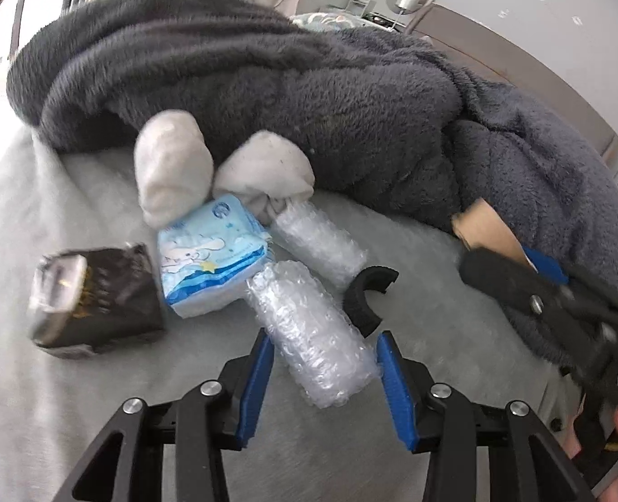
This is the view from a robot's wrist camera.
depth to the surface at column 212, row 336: 5.0 in
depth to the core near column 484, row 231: 3.9 in
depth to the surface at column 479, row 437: 2.2 in
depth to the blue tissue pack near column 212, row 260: 5.1 in
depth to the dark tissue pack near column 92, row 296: 3.6 in
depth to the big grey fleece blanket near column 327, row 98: 7.1 in
